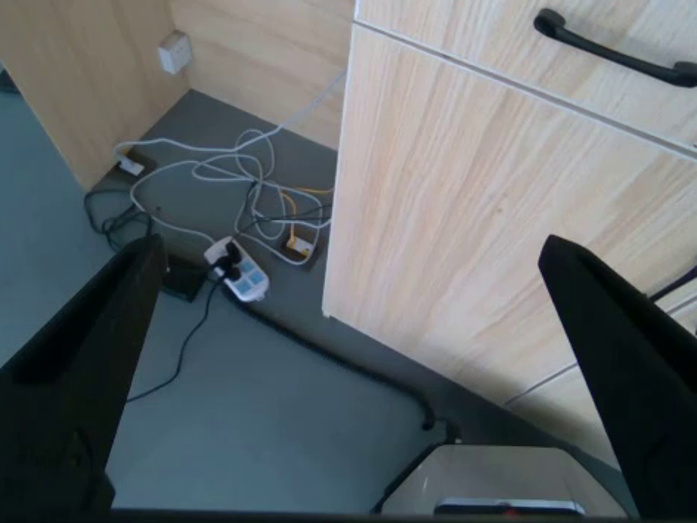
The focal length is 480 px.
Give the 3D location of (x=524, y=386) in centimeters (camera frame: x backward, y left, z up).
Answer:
(-87.5, -31.0, -22.0)

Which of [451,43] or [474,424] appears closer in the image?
[451,43]

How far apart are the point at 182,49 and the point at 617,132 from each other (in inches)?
42.10

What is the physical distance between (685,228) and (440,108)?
258 millimetres

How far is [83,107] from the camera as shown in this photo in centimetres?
104.6

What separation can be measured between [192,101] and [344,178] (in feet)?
2.75

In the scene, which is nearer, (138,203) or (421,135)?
(421,135)

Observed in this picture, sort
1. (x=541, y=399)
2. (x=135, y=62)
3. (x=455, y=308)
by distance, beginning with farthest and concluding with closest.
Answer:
(x=135, y=62), (x=541, y=399), (x=455, y=308)

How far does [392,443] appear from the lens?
0.98 m

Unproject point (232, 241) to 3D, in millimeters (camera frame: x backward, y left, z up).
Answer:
(-1095, 259, 44)

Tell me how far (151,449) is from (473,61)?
0.87 m

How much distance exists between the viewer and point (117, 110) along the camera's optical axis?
1.13m

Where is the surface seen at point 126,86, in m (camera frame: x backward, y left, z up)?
(-1.124, 0.517, 0.408)

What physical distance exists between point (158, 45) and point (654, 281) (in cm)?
112.8

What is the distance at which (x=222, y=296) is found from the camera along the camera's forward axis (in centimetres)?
107.7

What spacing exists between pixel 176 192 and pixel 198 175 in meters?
0.07

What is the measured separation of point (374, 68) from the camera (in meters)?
0.49

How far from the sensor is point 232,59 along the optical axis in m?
1.18

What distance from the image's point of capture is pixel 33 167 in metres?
1.17

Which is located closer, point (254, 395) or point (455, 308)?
point (455, 308)

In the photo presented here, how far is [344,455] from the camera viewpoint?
3.138 feet

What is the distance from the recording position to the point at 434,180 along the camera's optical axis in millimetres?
581

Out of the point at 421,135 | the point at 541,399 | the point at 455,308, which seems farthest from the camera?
the point at 541,399
